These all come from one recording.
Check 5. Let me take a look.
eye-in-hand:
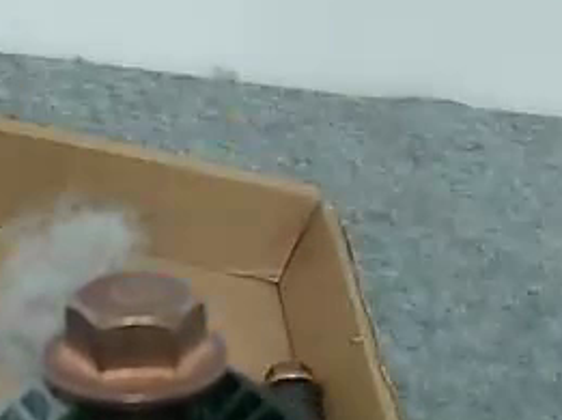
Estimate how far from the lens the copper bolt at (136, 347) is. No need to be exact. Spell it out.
Eleven centimetres.

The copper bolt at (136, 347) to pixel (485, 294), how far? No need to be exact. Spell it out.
Twenty-seven centimetres.

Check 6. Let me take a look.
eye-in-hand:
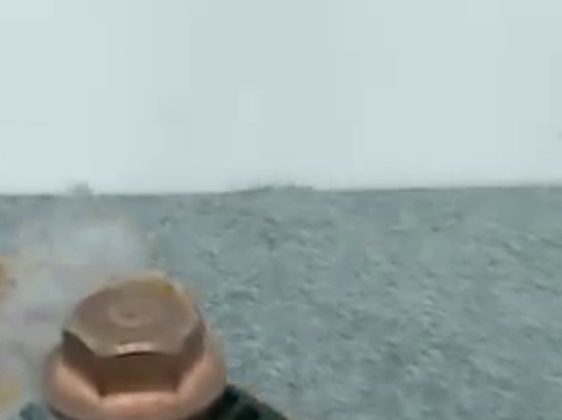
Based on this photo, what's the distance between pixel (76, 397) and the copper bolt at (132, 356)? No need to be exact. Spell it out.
One centimetre.

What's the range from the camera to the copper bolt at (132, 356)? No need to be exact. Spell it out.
Eleven centimetres.

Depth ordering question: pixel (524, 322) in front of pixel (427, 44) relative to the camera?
Yes.

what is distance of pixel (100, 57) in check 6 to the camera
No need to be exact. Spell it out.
Forty-three centimetres.

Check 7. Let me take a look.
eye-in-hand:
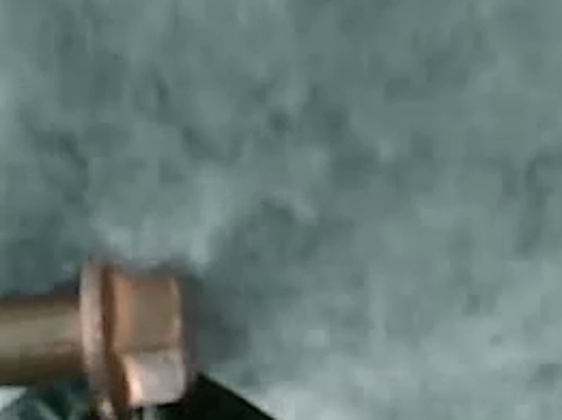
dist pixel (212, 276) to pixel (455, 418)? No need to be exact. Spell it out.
Four centimetres.

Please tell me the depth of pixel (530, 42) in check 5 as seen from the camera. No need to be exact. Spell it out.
Forty-nine centimetres.

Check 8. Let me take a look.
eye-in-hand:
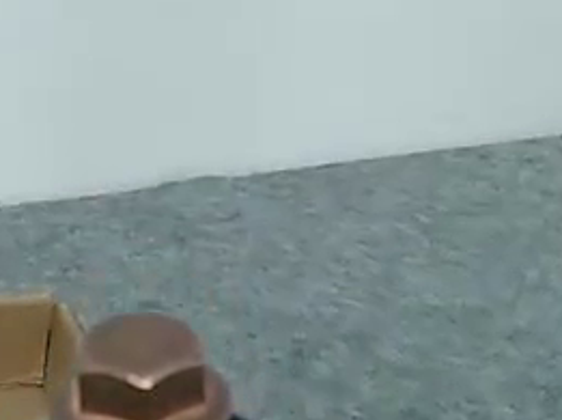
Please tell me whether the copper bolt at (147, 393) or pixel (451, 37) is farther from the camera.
Pixel (451, 37).

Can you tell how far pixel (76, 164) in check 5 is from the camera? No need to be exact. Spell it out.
Thirty centimetres.

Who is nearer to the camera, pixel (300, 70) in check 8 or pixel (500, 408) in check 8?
Pixel (500, 408) in check 8.

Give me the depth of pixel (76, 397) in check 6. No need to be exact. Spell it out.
Eleven centimetres.

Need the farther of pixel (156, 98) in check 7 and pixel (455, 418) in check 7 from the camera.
Pixel (455, 418) in check 7.

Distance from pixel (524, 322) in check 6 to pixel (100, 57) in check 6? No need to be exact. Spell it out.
Twenty-two centimetres.

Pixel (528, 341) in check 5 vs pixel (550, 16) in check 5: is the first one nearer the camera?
Yes.

